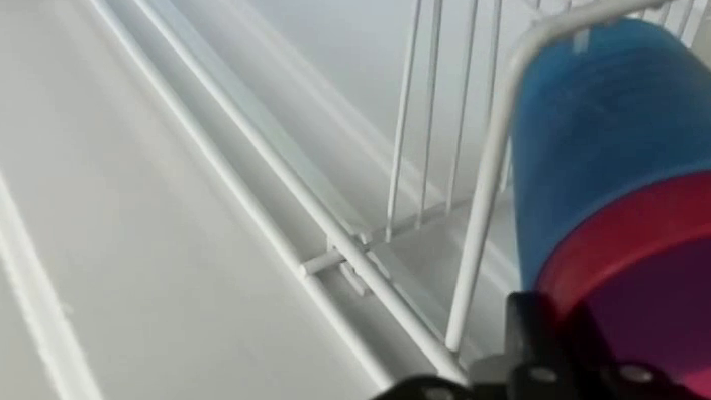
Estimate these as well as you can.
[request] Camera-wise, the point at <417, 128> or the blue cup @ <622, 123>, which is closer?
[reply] The blue cup @ <622, 123>.
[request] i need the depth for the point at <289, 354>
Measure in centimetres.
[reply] Approximately 24.4 centimeters.
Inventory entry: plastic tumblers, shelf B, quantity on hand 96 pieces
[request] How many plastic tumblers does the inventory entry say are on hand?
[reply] 96 pieces
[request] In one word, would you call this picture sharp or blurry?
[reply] Blurry
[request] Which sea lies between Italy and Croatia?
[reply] The Adriatic Sea
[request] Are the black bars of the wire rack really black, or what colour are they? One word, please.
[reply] White
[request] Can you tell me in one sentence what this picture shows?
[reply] A close, tilted view of a white wire rack against a pale surface, with blue and red cup-like items on the right and dark gripper parts along the bottom edge.
